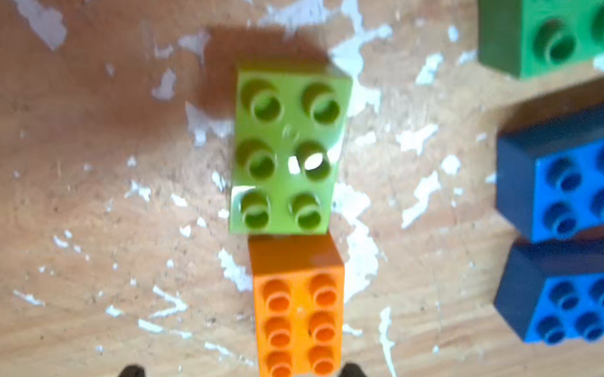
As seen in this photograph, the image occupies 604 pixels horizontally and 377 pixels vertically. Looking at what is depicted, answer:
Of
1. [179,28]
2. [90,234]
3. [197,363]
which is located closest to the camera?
[179,28]

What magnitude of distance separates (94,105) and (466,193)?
0.446ft

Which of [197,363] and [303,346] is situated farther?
[197,363]

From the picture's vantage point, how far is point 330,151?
115mm

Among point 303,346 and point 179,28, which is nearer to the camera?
point 179,28

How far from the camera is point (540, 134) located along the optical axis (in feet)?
0.478

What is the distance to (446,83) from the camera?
136 mm

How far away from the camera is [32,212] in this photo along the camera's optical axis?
0.399 ft

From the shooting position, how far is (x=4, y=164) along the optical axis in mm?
112

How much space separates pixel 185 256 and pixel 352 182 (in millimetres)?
67

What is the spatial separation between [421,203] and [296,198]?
0.059 meters

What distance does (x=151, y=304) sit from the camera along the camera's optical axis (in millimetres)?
151

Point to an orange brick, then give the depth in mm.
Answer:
[298, 309], 141 mm

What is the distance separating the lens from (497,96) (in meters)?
0.143

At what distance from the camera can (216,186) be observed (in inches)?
5.27

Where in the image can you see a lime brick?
[286,146]

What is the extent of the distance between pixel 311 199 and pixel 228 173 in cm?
3.2

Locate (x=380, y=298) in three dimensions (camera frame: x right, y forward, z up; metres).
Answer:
(0.032, 0.177, -0.043)

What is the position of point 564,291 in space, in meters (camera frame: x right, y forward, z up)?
(0.093, 0.163, -0.034)
